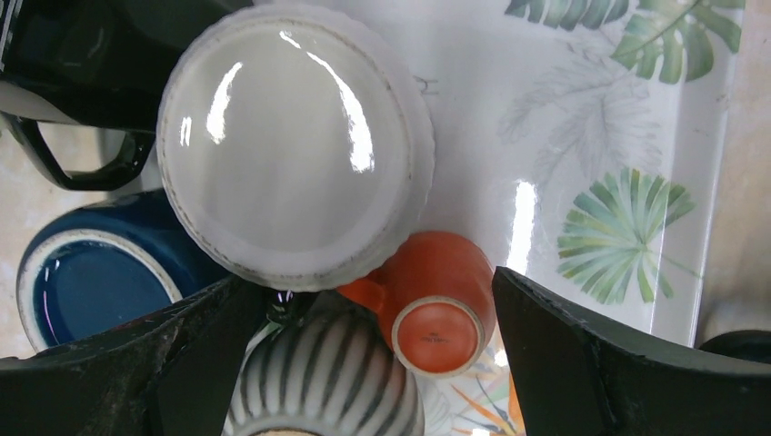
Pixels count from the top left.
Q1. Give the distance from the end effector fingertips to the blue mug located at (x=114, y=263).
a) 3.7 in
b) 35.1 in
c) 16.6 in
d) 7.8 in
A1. a)

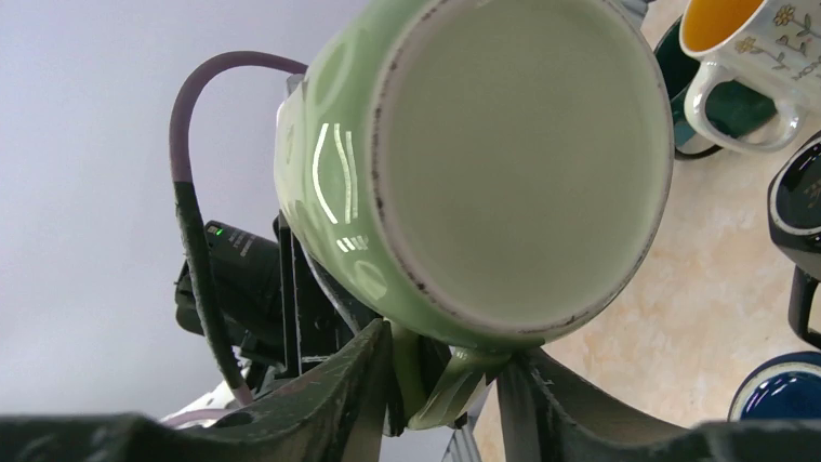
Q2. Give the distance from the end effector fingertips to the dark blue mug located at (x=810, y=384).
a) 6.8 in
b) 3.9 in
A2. a)

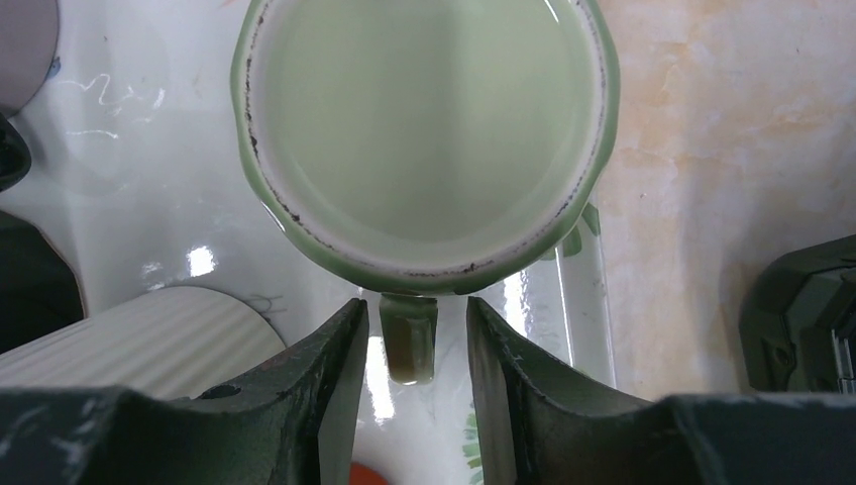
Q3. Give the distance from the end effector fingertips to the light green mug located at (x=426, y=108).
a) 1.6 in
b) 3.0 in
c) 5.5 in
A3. b)

